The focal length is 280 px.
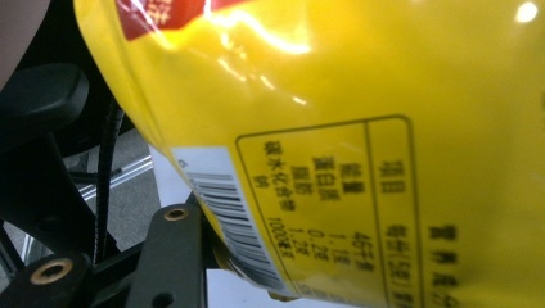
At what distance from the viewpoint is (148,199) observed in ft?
3.876

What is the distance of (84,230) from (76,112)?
0.164 meters

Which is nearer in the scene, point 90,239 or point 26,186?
point 26,186

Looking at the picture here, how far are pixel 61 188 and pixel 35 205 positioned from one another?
0.095ft

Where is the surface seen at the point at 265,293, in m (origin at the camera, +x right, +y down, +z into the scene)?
(-0.004, 0.082, 0.163)

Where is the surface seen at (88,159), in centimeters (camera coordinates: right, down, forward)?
(-89.8, 3.0, 135.5)

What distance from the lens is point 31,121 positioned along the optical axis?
20.7cm

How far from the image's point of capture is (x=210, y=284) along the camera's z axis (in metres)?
0.174

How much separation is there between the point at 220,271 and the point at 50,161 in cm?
19.9

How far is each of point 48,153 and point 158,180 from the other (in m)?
0.107

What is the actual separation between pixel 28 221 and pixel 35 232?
0.065 feet

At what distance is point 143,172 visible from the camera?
1286 mm

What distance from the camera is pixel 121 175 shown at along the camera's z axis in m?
1.289

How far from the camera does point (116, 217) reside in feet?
3.772

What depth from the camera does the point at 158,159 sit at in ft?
0.846

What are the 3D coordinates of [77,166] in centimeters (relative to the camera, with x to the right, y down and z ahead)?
(-93.3, 6.0, 133.3)

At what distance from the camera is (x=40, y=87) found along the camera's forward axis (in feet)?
0.744

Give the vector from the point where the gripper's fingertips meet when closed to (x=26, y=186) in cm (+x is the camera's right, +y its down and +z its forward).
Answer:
(-23.5, 2.4, 14.3)

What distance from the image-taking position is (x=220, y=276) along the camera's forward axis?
175 millimetres

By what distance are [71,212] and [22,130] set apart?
4.82 inches

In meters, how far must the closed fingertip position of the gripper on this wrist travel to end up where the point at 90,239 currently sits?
0.321
